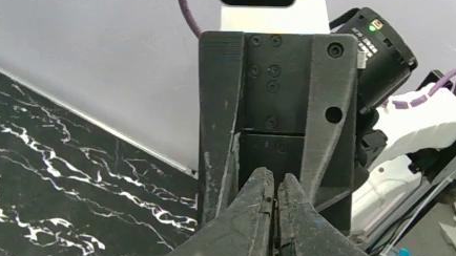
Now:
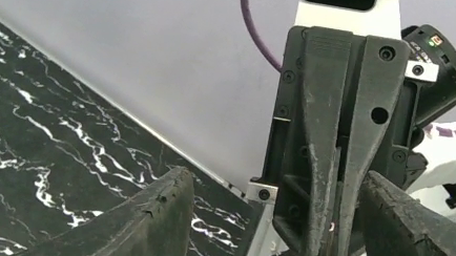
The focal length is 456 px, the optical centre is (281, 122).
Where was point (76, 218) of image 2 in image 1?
[33, 229]
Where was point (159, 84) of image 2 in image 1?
[105, 77]
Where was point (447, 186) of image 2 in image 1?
[408, 154]
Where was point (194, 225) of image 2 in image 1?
[160, 217]
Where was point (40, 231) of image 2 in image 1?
out of view
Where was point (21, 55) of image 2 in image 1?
out of view
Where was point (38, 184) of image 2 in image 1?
out of view
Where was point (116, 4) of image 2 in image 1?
out of view
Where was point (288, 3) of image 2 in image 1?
out of view
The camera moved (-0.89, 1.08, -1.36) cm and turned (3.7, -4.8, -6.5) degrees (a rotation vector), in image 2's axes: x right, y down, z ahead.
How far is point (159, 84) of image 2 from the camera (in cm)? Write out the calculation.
Same point in image 1: (105, 77)
Lens distortion: small
Corrected for the turn = (105, 77) rotated by (-3.7, 4.8, 6.5) degrees = (153, 91)
Disparity in y = 91 − 84 = 7 px, too small to triangulate
Depth by eye ≈ 82.4 cm
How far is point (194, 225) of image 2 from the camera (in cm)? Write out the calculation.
Same point in image 1: (160, 217)
Lens distortion: small
Corrected for the turn = (160, 217) rotated by (-3.7, 4.8, 6.5) degrees = (187, 234)
Disparity in y = 234 − 225 = 9 px, too small to triangulate
Depth by eye ≈ 71.6 cm
